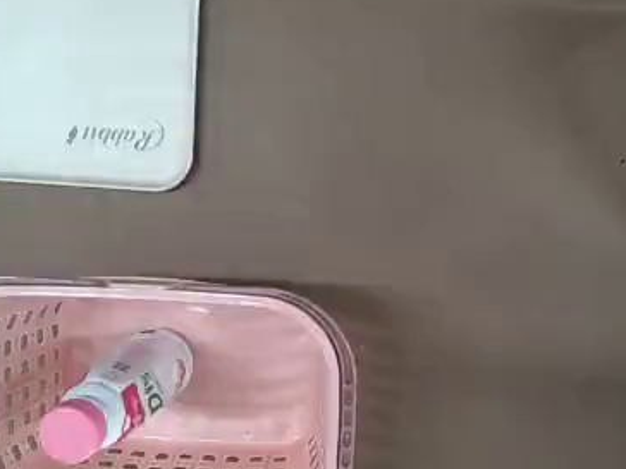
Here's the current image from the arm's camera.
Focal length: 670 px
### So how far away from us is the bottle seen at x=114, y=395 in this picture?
45.5 cm.

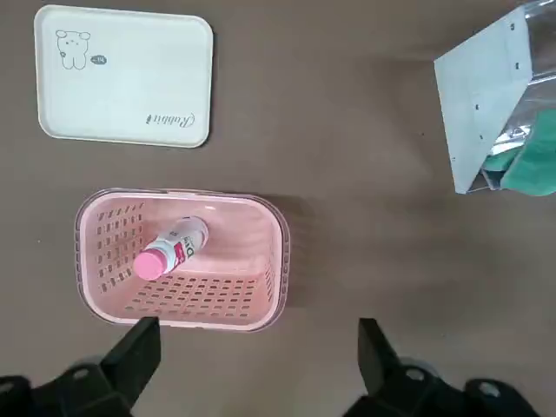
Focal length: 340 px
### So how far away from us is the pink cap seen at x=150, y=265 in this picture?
43.3 cm.

